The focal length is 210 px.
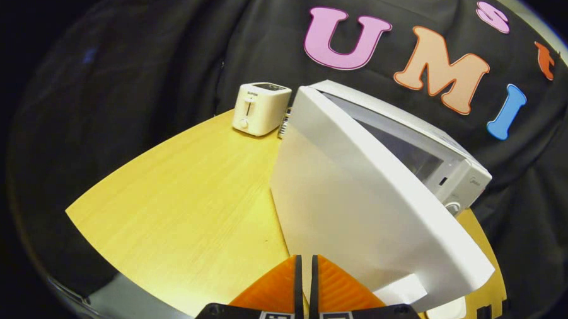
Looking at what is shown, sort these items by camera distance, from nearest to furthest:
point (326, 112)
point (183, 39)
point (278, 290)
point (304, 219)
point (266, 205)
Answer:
point (278, 290) < point (326, 112) < point (304, 219) < point (266, 205) < point (183, 39)

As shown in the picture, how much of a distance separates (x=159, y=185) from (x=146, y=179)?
0.042m

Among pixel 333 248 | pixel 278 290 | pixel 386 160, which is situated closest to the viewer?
pixel 278 290

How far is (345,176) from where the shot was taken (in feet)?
0.543

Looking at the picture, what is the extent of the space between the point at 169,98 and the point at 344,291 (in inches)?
31.34

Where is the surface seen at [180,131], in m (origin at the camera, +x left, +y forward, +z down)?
(0.443, 0.775, -0.142)

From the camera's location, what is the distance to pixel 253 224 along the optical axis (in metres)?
0.337

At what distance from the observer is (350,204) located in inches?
6.08

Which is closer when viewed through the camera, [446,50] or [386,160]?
[386,160]

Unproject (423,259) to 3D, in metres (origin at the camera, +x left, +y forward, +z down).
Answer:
(-0.077, 0.079, 0.063)

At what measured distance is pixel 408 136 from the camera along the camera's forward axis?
0.289 m

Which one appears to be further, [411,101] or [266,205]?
[411,101]

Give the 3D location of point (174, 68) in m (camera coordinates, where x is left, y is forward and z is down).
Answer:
(0.397, 0.570, -0.370)

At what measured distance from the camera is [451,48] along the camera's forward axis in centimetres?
41.8

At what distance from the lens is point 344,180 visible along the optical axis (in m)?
0.166

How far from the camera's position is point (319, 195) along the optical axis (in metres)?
0.206

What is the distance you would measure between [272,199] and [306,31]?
694 mm

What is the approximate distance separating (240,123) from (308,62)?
0.382 metres

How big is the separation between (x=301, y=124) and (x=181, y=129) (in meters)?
0.690

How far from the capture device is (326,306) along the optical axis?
72 mm

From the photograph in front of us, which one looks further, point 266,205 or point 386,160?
point 266,205

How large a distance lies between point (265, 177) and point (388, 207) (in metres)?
0.367

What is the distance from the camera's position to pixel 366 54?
0.582 meters
